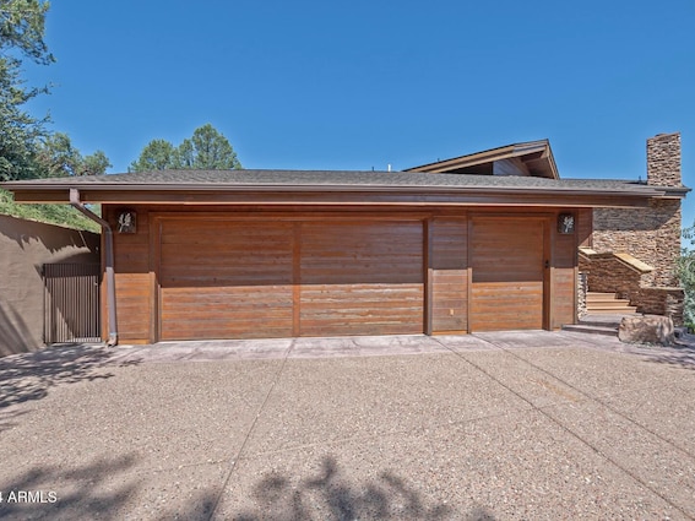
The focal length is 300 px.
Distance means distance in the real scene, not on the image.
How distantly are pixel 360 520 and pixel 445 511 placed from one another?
482mm

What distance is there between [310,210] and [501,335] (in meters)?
4.41

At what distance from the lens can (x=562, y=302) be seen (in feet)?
19.9

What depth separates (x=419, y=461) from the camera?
2170mm

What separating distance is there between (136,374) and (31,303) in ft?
9.83

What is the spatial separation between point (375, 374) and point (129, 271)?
479 cm

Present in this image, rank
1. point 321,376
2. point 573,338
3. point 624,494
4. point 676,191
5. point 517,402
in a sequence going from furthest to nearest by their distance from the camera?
point 676,191, point 573,338, point 321,376, point 517,402, point 624,494

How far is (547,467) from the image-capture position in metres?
2.05

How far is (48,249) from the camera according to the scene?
5772 mm

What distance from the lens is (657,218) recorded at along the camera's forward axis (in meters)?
10.2

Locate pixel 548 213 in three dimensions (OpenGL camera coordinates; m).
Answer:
(4.13, 0.96, -6.03)

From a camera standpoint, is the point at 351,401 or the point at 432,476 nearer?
the point at 432,476

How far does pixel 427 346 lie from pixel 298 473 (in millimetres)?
3549

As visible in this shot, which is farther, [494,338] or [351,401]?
[494,338]

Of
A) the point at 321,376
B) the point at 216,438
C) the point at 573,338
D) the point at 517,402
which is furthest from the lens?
the point at 573,338

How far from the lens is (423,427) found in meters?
2.63

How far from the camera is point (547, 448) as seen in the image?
7.48ft

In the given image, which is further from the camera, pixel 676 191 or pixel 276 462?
pixel 676 191

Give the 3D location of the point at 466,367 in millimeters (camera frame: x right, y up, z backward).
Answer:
(1653, -1468, -4117)

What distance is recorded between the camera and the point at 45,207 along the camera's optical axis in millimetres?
8071

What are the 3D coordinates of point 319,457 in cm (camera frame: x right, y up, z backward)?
(-20, -145, -225)

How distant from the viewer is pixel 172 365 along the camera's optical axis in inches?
176

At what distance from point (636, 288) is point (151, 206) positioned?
450 inches
